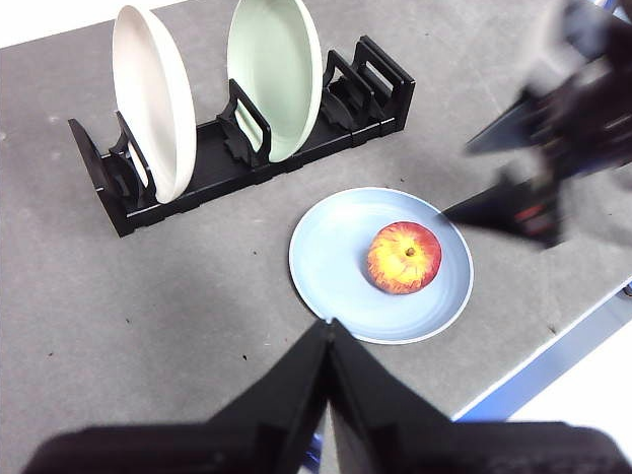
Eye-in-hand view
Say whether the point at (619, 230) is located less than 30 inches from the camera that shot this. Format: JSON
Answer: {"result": true}
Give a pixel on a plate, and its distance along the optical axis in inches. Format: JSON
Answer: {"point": [330, 264], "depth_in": 19.9}
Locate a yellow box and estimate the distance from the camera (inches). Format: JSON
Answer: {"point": null, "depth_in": null}
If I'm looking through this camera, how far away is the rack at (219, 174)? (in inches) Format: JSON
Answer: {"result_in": 22.3}
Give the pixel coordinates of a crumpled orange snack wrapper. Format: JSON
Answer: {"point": null}
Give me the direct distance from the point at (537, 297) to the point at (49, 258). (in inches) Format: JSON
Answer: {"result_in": 20.7}
